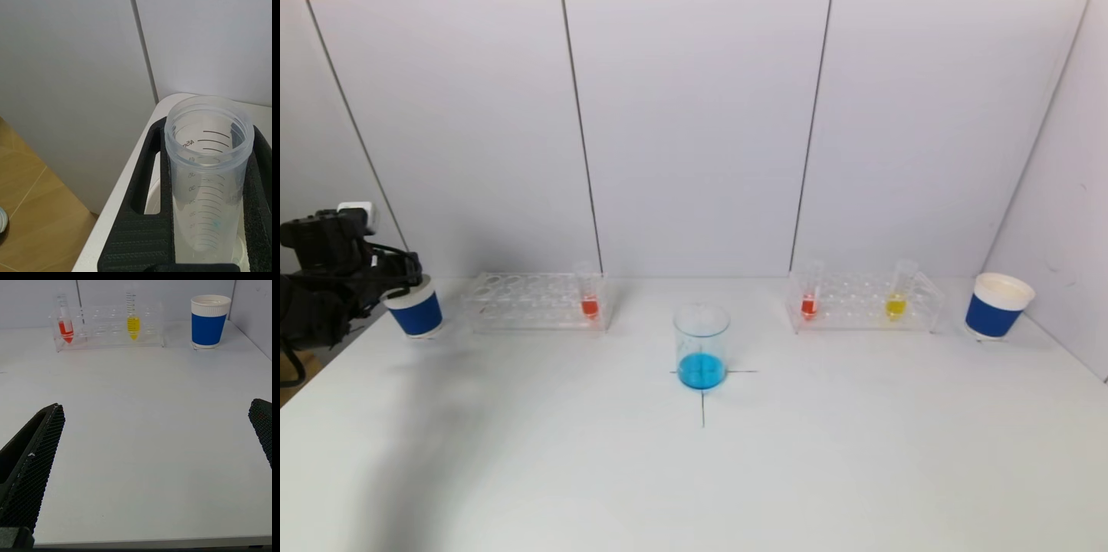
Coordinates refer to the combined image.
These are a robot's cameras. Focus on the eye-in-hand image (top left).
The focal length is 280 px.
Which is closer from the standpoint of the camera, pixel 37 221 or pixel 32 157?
pixel 37 221

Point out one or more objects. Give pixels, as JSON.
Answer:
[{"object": "empty test tube", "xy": [207, 156]}]

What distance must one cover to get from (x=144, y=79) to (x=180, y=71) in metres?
0.054

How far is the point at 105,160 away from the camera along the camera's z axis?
65.6cm

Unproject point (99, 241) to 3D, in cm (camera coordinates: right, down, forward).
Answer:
(-3.1, 9.1, 25.1)

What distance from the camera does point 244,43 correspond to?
24.6 centimetres

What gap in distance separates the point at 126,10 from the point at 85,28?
0.071 m

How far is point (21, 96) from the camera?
589 mm

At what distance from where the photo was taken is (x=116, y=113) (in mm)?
458

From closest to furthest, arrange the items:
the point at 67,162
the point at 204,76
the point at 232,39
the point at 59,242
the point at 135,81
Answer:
the point at 232,39 < the point at 204,76 < the point at 135,81 < the point at 67,162 < the point at 59,242

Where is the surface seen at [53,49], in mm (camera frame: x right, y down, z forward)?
(-110, -117, 404)

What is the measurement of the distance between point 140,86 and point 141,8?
111 mm

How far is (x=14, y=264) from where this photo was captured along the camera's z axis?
1110mm

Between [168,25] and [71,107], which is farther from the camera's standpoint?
[71,107]

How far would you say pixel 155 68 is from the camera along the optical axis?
12.75 inches

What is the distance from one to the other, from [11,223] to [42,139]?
2.134ft

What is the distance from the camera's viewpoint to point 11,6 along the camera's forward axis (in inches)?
14.43

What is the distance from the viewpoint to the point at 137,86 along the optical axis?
0.367m
